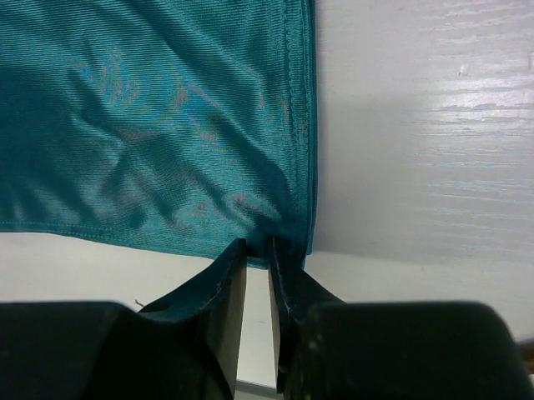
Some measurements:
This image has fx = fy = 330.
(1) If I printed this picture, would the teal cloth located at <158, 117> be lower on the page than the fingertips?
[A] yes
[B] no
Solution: B
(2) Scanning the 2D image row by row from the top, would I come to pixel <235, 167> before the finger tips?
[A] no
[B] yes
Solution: B
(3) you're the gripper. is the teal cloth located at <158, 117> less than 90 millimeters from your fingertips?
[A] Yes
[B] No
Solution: A
